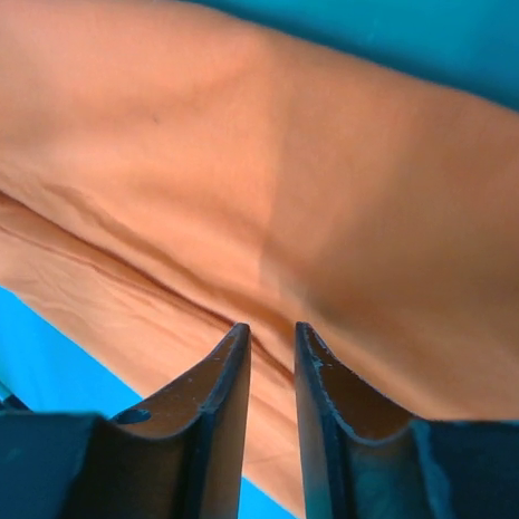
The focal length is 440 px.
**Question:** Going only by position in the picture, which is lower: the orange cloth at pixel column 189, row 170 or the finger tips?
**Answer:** the finger tips

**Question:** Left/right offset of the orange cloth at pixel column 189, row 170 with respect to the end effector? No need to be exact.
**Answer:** left 1 inch

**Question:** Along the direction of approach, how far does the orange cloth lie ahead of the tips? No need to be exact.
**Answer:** 2 inches

